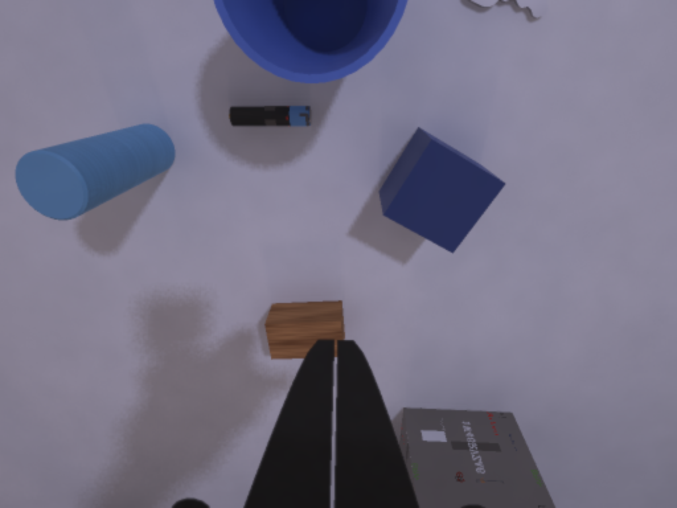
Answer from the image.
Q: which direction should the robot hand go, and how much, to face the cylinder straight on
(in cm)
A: It needs 10.1 centimetres left and 3.6 centimetres up.
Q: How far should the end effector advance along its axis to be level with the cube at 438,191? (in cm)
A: Roughly 9.6 centimetres ahead of the tips.
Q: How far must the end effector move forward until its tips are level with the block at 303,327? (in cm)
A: The block at 303,327: 11.8 centimetres.
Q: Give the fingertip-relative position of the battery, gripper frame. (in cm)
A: You'd move 3.7 centimetres left, 5.2 centimetres up and 13.1 centimetres forward.
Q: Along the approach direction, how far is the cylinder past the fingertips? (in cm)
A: That'd be 6.7 centimetres.
